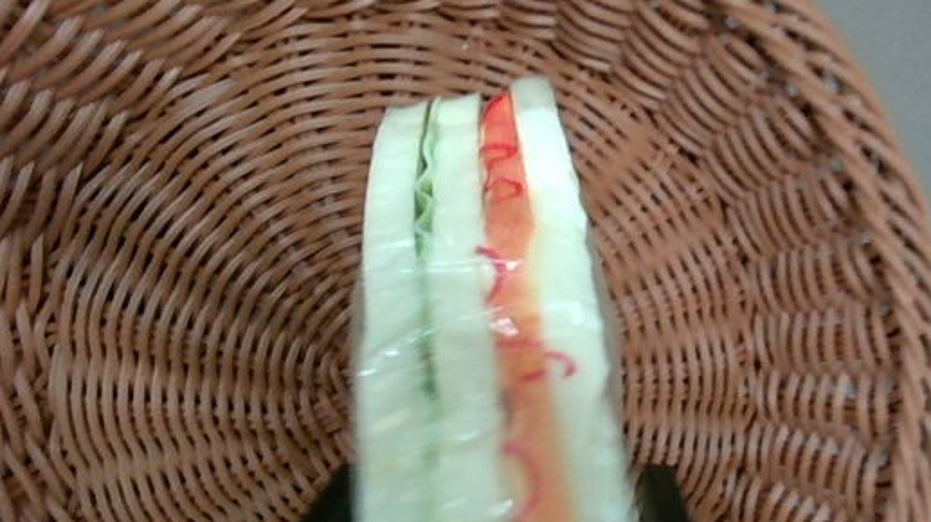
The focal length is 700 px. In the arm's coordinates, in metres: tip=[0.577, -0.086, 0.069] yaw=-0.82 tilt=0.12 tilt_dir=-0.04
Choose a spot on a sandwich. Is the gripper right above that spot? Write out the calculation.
Sandwich: pixel (496, 389)
Spot straight below the gripper: (511, 494)
Error right in the picture ≈ -0.002 m
Error up in the picture ≈ 0.031 m
Picture right, in the arm's axes = (cos(yaw), sin(yaw)) = (cos(-0.82), sin(-0.82)) = (0.682, -0.731)
Picture up, in the arm's axes = (-sin(yaw), cos(yaw)) = (0.731, 0.682)
Move = error right · picture right + error up · picture up = -0.002 · (0.682, -0.731) + 0.031 · (0.731, 0.682) = (0.021, 0.023) m
Target = tip + move = (0.577, -0.086) + (0.021, 0.023) = (0.598, -0.063) m
Distance to move = √(0.021² + 0.023²) = 0.031 m
Lined up (within 0.02 m)? 0.031 ≥ 0.02, so no
